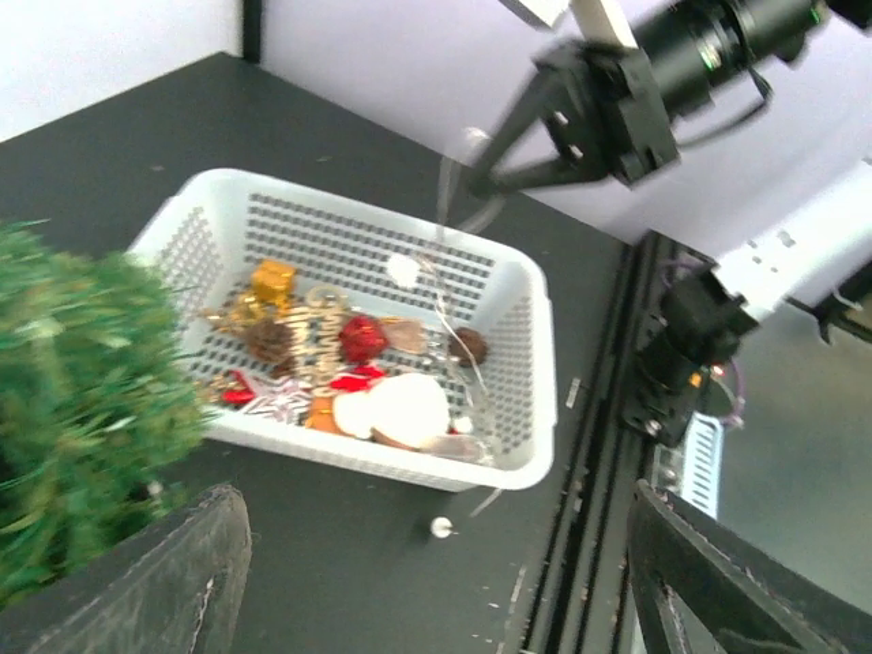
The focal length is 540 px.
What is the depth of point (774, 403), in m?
0.67
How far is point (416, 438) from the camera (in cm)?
47.3
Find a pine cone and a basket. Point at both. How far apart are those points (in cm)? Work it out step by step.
Pine cone: pixel (267, 337), depth ≈ 48.0 cm
Basket: pixel (228, 221), depth ≈ 52.6 cm
Offset in the image plane ≈ 12.6 cm
Depth offset = 52.6 - 48.0 = 4.6 cm
Total distance = √(offset in the image plane² + depth offset²) = √(12.6² + 4.6²) = 13.4 cm
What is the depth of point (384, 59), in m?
0.83
